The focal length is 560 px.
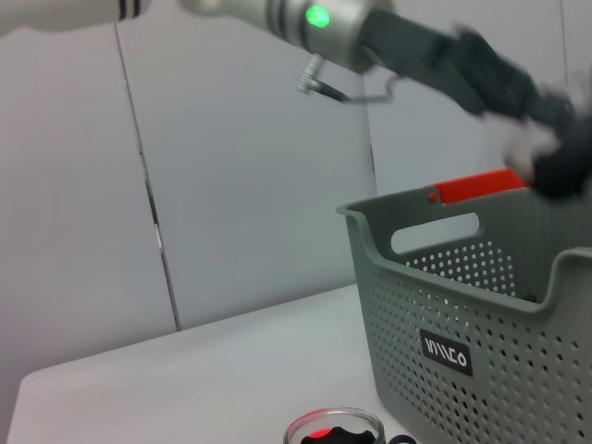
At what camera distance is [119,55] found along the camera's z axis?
822 mm

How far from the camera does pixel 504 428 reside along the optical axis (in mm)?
356

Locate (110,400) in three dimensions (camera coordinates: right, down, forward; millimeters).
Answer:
(-226, 209, 670)

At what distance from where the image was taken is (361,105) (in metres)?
0.935

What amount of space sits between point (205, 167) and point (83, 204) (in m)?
0.187

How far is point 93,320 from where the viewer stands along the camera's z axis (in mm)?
859

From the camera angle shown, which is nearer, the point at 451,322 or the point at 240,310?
the point at 451,322

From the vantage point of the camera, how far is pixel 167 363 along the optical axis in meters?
0.750

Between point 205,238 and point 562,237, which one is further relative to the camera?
point 205,238

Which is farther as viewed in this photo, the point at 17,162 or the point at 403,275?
the point at 17,162

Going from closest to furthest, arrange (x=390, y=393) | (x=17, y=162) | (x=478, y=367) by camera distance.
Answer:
(x=478, y=367), (x=390, y=393), (x=17, y=162)

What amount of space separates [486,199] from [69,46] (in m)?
0.604

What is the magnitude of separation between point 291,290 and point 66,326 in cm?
35.3

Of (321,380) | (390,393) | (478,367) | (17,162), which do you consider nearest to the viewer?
(478,367)

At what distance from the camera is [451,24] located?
75.9cm

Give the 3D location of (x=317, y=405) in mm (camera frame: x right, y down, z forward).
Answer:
(16, 185, 574)

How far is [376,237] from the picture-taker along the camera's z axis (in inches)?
22.13

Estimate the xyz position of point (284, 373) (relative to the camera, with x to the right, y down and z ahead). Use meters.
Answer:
(-0.020, 0.176, 0.662)

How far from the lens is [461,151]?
0.787m

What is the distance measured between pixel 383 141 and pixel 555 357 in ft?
2.139

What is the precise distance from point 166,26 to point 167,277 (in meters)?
0.379

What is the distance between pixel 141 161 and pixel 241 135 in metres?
0.158

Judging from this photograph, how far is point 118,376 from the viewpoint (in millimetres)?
734
